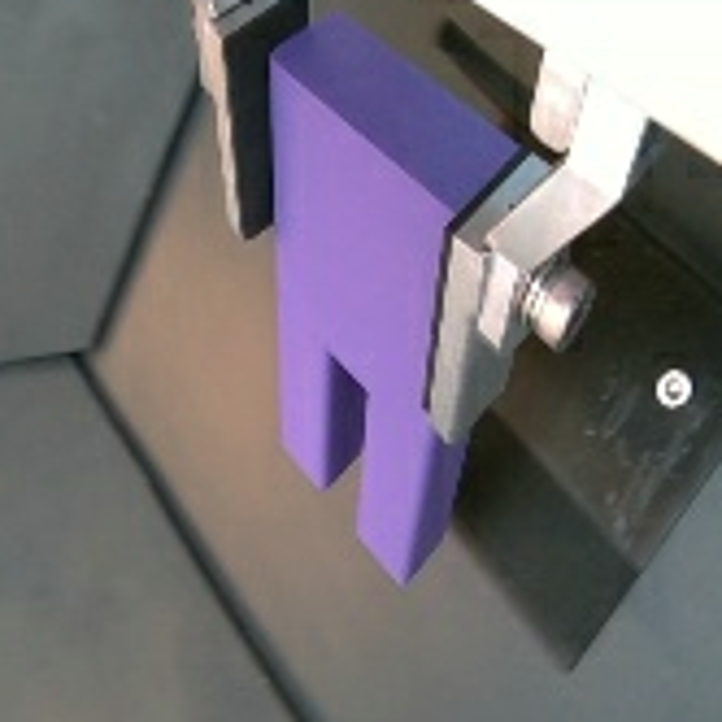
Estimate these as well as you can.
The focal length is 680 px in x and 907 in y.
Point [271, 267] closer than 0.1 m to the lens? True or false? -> false
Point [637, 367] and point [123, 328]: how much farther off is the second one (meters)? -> 0.145 m
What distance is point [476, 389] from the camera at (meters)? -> 0.130 m
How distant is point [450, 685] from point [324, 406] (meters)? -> 0.149 m
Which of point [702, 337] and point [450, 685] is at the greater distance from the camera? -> point [450, 685]
